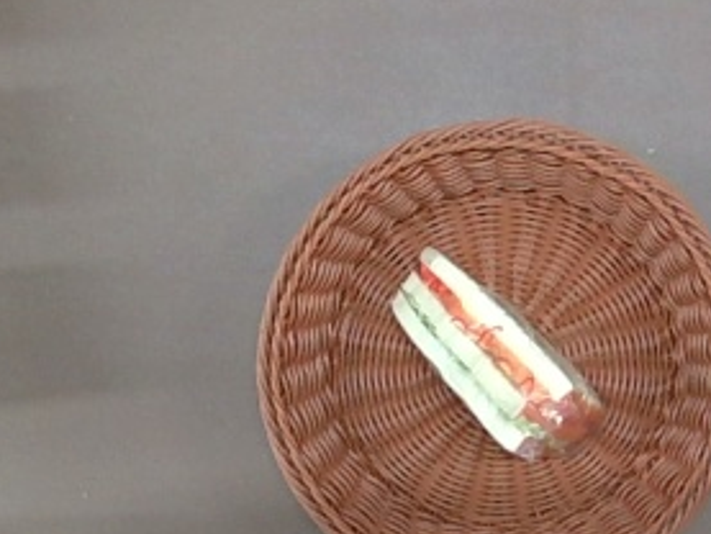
Camera distance of the surface at (604, 399) (mm)? Return JSON. Answer: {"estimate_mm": 593}
Can you tell how far the surface at (73, 96) is from the camera (mm)? Return JSON. Answer: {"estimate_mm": 645}
Tell me the distance between the camera and the surface at (635, 34). In mm, please. Return JSON. Answer: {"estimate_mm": 601}
How much distance separates the camera from the surface at (599, 232) (mm)? Return JSON. Answer: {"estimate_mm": 588}
Distance of the surface at (311, 132) from the lens (mm)? Return JSON. Answer: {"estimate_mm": 628}
How far away from the viewer does the surface at (314, 139) sit (mm)? Return JSON. Answer: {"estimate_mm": 628}
I'd like to know the distance between the surface at (314, 139) and the surface at (594, 170). In mm, please. Return JSON. Answer: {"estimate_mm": 173}
i need the depth for the surface at (594, 170)
In mm, please. Return JSON. Answer: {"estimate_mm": 557}
